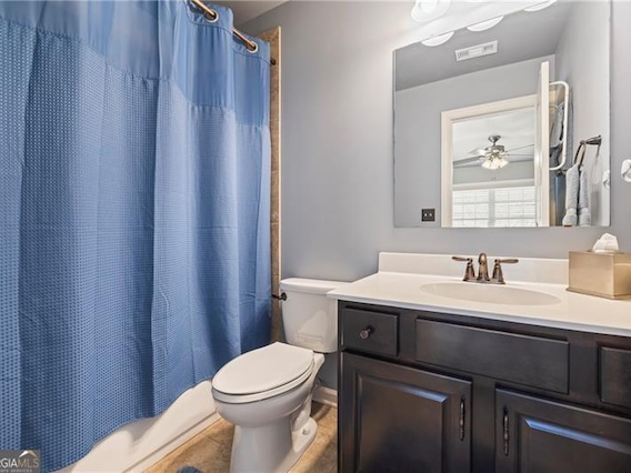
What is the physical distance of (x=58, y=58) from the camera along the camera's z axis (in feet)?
3.29

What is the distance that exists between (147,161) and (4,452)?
1.04 m

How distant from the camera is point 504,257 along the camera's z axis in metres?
1.30

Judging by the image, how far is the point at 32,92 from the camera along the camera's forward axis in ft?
3.19

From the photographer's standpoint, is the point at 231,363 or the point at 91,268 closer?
the point at 91,268

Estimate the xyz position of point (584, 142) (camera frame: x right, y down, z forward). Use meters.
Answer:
(1.10, -0.38, 1.17)

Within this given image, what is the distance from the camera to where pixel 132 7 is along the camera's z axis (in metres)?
1.22

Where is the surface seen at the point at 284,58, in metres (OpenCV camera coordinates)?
(-0.19, -1.13, 1.89)

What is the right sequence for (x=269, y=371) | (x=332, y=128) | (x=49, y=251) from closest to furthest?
(x=49, y=251), (x=269, y=371), (x=332, y=128)

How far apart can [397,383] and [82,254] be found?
115 cm

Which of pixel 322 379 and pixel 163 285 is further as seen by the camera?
pixel 322 379

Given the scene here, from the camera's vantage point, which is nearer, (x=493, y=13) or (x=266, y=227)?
(x=493, y=13)

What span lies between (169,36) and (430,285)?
155 cm

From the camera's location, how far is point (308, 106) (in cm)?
180

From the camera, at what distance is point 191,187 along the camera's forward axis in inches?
57.3

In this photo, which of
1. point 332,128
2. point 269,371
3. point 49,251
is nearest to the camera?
point 49,251

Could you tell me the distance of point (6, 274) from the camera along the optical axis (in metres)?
0.91

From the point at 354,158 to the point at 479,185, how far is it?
0.65m

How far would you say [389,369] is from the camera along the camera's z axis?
99 centimetres

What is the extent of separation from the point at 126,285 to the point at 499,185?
164 cm

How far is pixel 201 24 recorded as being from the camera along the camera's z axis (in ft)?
4.96

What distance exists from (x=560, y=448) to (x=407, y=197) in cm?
108

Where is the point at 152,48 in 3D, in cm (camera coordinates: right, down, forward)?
(-68, -79, 127)
